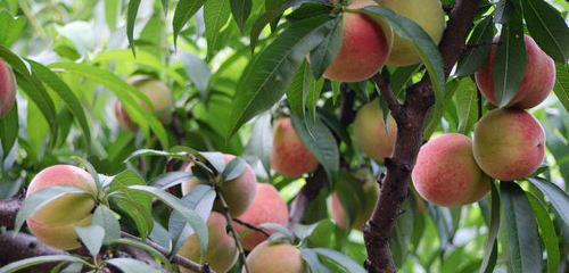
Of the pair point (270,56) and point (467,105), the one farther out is point (467,105).
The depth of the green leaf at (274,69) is 107.7 centimeters.
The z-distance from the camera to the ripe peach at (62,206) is 114.0 centimeters.
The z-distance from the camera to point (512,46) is 116.9 centimeters.
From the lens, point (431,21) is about 112.8 centimeters away.
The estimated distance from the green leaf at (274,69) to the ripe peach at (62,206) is 22.2 centimeters.
